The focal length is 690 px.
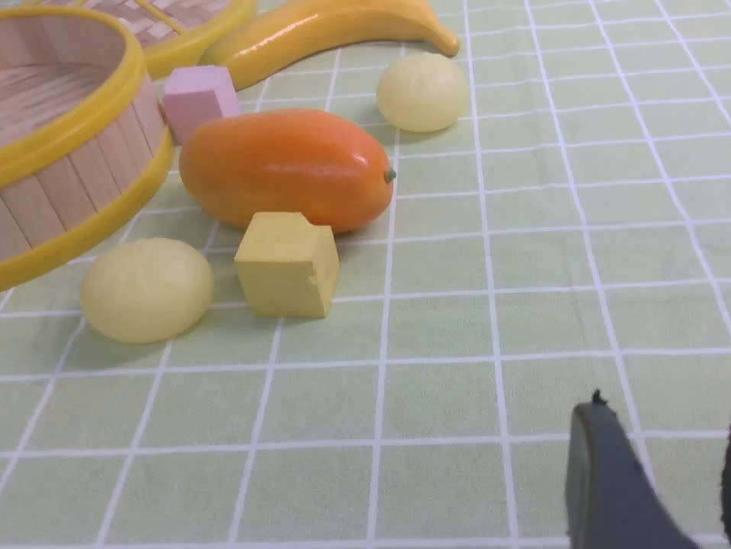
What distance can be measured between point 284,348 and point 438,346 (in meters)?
0.07

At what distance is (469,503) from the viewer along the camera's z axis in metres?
0.24

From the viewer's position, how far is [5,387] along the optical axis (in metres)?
0.32

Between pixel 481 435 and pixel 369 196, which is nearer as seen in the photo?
pixel 481 435

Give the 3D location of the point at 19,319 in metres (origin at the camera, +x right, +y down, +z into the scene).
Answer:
(-0.170, 0.022, 0.351)

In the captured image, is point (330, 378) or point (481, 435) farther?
point (330, 378)

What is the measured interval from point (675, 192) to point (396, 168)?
0.15 metres

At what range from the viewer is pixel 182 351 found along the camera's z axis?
12.43 inches

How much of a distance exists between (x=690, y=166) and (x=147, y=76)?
306 mm

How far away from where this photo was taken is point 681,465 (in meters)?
0.24

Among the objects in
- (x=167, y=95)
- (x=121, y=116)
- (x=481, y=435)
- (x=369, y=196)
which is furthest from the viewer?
(x=167, y=95)

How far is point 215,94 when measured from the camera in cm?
42.1

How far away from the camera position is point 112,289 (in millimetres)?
303

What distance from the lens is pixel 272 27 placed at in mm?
495

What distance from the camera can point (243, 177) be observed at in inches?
13.11

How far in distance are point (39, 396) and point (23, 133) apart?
0.21m

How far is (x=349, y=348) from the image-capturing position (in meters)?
0.30

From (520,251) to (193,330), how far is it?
159 millimetres

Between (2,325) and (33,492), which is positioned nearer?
(33,492)

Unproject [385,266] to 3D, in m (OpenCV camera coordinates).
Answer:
(0.010, -0.004, 0.337)

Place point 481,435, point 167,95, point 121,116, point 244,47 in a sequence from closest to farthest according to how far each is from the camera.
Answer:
point 481,435 → point 121,116 → point 167,95 → point 244,47

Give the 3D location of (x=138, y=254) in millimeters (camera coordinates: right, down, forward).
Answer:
(-99, -9, 309)

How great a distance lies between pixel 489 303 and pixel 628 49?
0.841 feet
